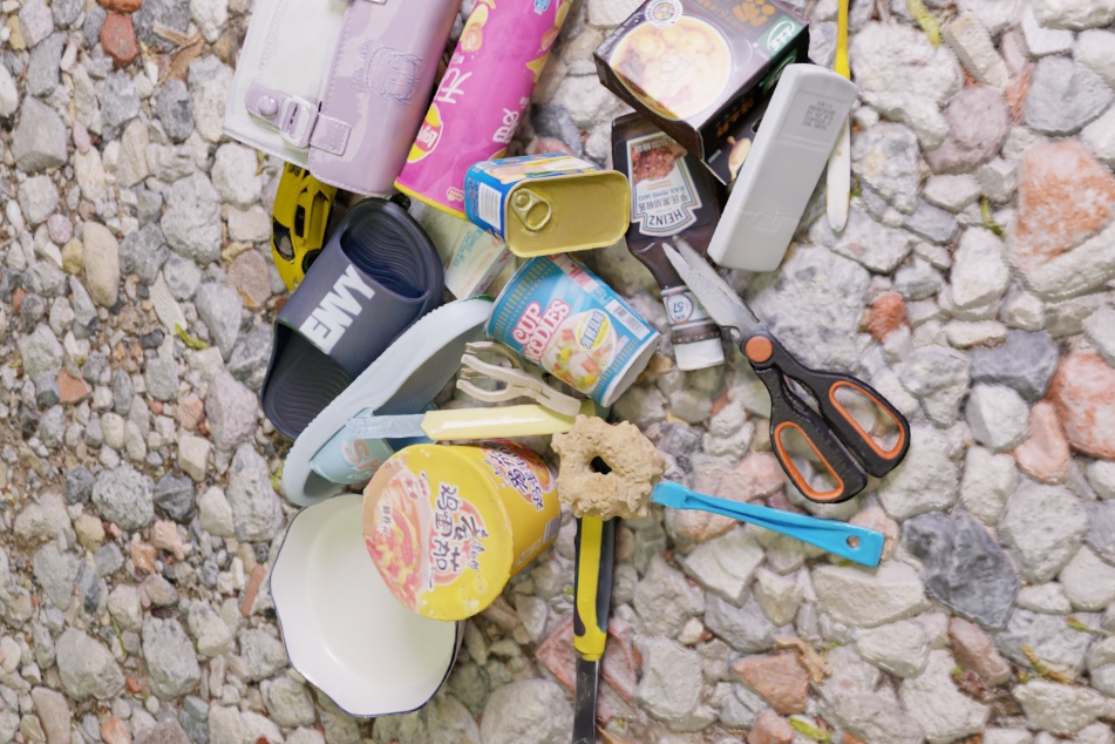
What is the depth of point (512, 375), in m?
0.831
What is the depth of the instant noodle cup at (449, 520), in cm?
86.9
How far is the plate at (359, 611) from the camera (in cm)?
96.7
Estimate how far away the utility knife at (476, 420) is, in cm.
84.6
